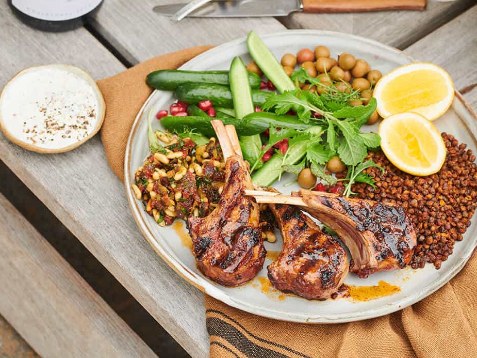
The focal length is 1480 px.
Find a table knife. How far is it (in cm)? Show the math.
Location: (301, 5)
Opposite edges: (154, 11), (425, 1)
Size in the image = sqrt((425 - 154)^2 + (11 - 1)^2) = 271 px
Actual size ≈ 23.0 cm
Distance = focal length * actual size / size in the image = 1480 * 23.0 / 271 = 125.6 cm
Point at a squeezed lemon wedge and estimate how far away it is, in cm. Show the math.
Location: (415, 91)
Opposite edges: (372, 94), (452, 87)
Size in the image = sqrt((452 - 372)^2 + (94 - 87)^2) = 80 px
Actual size ≈ 6.3 cm
Distance = focal length * actual size / size in the image = 1480 * 6.3 / 80 = 116.5 cm
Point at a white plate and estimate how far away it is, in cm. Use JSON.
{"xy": [282, 301], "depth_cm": 106.3}
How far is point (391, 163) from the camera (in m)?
1.120
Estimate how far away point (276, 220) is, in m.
1.086
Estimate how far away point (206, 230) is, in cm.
105.1
